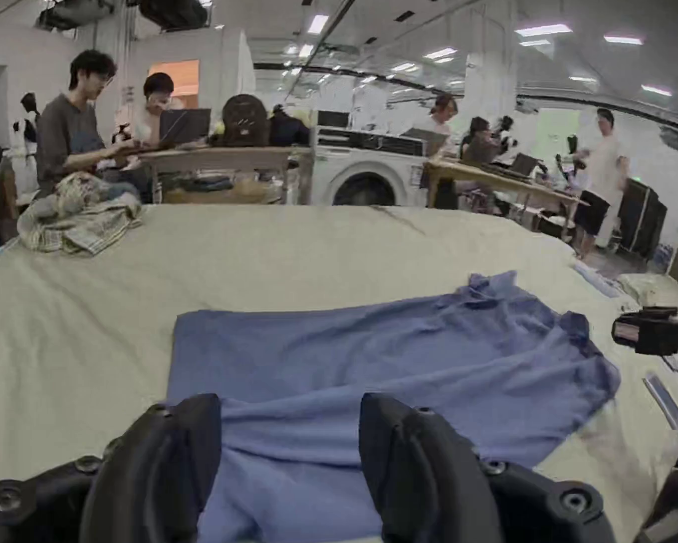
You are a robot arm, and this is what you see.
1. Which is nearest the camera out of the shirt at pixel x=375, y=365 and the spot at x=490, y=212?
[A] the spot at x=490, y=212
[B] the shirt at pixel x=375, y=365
B
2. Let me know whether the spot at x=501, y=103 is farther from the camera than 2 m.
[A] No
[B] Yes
B
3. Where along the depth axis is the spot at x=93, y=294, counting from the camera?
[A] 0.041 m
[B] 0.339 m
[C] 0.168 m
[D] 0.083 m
B
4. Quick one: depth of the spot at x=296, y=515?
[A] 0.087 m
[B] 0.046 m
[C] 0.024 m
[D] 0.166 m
D
